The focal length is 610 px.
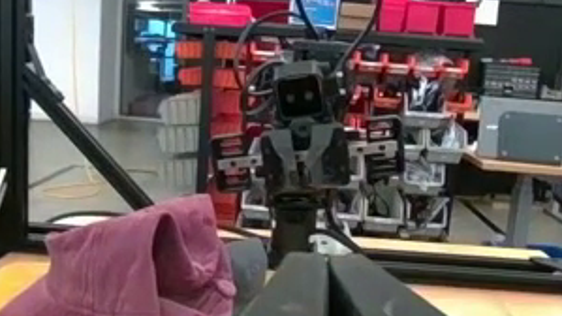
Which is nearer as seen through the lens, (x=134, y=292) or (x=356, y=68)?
(x=134, y=292)

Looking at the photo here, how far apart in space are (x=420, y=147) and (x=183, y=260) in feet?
5.535

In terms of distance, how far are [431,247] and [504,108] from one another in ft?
4.487

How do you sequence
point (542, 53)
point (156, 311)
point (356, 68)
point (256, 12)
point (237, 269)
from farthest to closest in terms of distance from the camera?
1. point (542, 53)
2. point (256, 12)
3. point (356, 68)
4. point (237, 269)
5. point (156, 311)

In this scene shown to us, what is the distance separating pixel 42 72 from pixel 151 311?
17.60 inches

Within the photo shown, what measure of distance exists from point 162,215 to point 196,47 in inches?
83.17

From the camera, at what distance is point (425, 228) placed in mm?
2062

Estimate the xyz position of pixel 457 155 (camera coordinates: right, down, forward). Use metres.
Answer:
(0.573, -0.009, 2.003)

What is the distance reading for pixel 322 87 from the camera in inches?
22.65

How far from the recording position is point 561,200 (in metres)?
3.096

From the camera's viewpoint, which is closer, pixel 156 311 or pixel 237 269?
pixel 156 311

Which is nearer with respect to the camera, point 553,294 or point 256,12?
point 553,294

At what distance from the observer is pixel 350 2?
2187mm

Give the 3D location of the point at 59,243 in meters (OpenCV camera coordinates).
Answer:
(-0.151, 0.058, 0.411)

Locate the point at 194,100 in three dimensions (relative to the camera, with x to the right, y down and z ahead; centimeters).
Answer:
(-34.1, -22.4, 239.3)

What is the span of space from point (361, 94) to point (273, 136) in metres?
1.520

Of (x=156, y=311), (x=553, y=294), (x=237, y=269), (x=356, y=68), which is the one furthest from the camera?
(x=356, y=68)

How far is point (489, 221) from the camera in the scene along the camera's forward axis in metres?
3.298

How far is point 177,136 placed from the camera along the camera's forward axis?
2.430 meters

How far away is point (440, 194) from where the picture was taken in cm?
205.6

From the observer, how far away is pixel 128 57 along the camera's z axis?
456.8 cm

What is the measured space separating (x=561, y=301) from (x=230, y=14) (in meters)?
1.895

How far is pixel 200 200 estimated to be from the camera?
0.485 m
